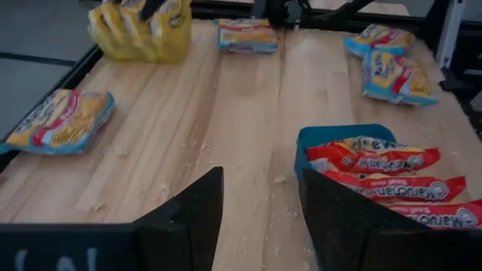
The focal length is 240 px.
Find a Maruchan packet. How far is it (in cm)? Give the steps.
Position in the image: (382, 187)
Opposite edges: (393, 199), (394, 176)
Size in the image = sqrt((394 - 393)^2 + (199 - 176)^2) = 23 px
Physical size: about 2.3 cm
Depth = focal length * physical size / size in the image = 240 * 2.3 / 23 = 24.0 cm
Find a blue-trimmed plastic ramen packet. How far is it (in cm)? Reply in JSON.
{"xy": [59, 128], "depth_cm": 35.6}
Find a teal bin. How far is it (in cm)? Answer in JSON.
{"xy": [313, 135], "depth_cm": 32.3}
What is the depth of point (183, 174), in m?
0.36
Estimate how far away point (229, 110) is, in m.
0.44
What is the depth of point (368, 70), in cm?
47.2
